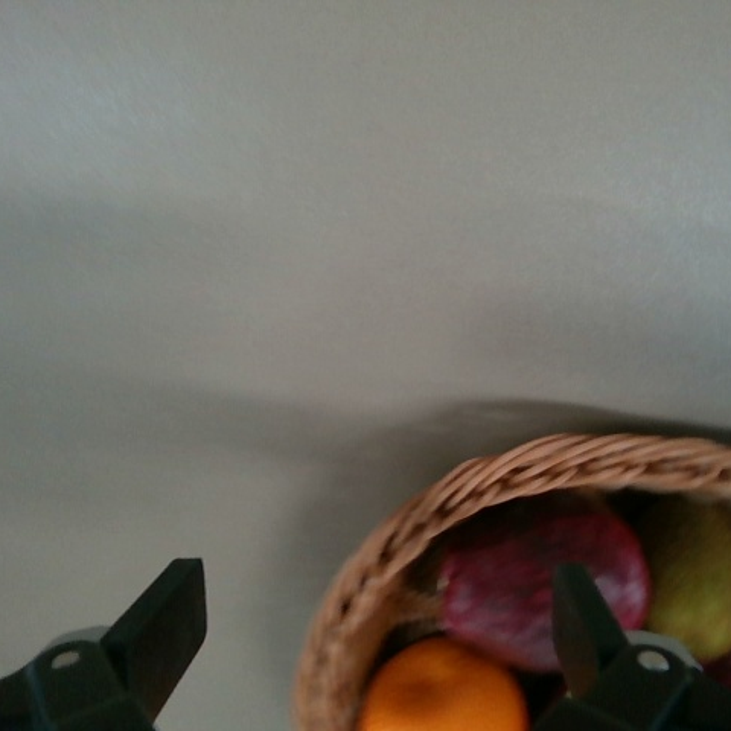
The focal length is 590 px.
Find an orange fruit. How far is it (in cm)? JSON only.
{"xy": [436, 686], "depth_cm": 25.1}
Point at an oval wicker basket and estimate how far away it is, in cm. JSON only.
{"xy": [366, 602], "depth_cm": 23.1}
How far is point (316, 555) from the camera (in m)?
0.297
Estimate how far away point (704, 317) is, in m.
0.270
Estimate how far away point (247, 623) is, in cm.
30.6
